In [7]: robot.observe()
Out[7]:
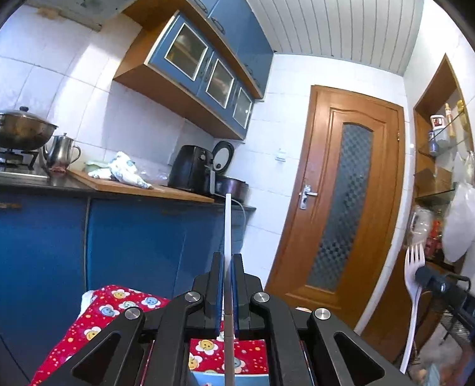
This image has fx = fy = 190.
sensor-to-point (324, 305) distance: 1.2 m
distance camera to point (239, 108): 1.4 m
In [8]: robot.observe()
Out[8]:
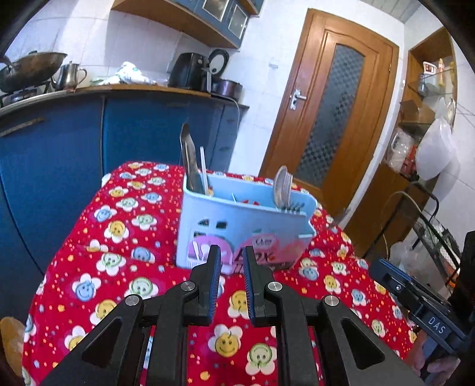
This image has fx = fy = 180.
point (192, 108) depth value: 0.8 m
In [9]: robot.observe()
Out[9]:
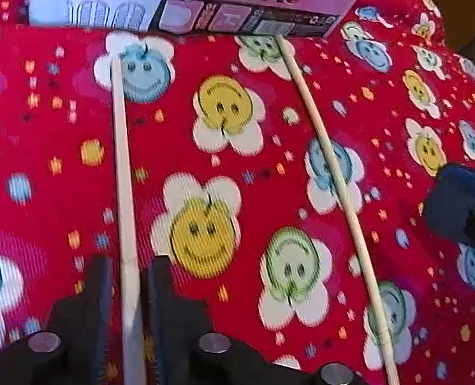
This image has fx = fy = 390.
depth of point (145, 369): 0.1 m
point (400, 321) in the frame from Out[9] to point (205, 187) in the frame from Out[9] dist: 0.1 m
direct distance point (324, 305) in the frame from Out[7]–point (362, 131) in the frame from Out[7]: 1.4 m
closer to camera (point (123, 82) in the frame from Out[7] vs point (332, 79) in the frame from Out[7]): point (123, 82) in the frame from Out[7]
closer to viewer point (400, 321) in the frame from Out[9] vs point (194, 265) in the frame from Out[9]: point (194, 265) in the frame from Out[9]
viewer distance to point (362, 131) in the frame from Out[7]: 1.3 m
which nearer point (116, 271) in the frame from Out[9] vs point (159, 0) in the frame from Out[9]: point (116, 271) in the frame from Out[9]
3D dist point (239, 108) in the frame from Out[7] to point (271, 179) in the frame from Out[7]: 0.6 m
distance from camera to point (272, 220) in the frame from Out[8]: 0.2 m
